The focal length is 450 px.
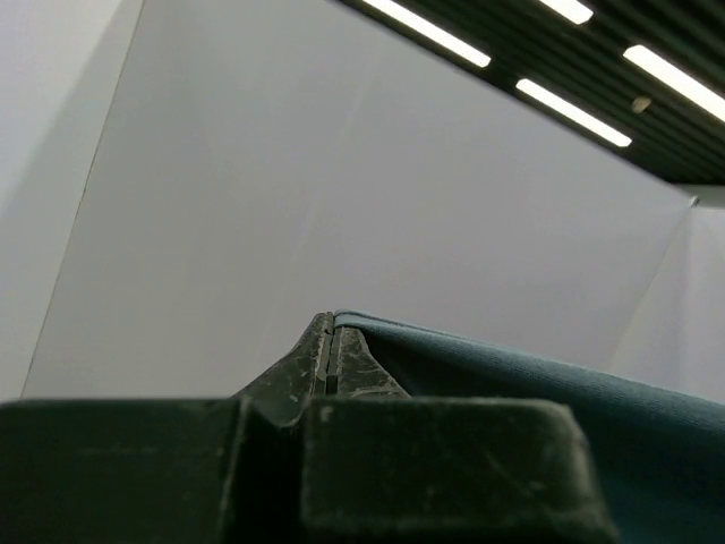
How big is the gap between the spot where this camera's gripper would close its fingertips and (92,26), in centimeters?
69.4

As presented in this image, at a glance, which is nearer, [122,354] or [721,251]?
[122,354]

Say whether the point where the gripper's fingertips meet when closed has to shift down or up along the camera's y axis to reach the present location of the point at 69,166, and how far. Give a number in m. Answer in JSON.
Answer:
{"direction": "up", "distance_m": 0.187}

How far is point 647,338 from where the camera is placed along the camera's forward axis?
3.417ft

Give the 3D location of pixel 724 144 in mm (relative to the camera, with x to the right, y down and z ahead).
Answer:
(1772, -630, 2105)

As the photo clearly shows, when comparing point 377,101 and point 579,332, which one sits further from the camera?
point 579,332

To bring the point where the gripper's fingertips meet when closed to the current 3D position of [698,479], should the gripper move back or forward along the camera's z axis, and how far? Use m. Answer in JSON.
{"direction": "back", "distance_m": 0.028}

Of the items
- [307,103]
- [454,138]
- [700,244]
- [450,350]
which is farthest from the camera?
[700,244]

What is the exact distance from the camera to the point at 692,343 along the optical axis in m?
0.96

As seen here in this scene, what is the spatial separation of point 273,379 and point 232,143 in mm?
784

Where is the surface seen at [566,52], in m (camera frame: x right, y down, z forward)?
(1.086, -1.140, 2.244)

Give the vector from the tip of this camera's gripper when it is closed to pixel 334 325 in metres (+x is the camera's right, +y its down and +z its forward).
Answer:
(0.000, -0.002, -0.017)

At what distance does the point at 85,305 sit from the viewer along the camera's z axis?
802 millimetres

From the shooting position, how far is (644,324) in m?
1.06

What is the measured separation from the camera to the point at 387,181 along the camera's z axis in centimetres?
88.4

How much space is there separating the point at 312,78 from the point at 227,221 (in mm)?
305

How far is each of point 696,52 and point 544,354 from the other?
1.78m

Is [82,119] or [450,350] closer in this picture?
[450,350]

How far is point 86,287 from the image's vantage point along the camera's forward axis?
0.80 m

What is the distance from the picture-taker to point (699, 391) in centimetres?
91.8

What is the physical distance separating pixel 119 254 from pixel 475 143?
718 mm

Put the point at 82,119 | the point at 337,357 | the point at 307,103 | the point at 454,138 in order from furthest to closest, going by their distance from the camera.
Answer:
the point at 454,138 → the point at 307,103 → the point at 82,119 → the point at 337,357

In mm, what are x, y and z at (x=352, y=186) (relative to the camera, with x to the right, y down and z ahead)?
(-2, -175, 871)

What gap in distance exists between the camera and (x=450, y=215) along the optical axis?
3.047 ft

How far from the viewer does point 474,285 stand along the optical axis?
3.207ft

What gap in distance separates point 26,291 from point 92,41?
0.39m

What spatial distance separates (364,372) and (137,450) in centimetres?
6.5
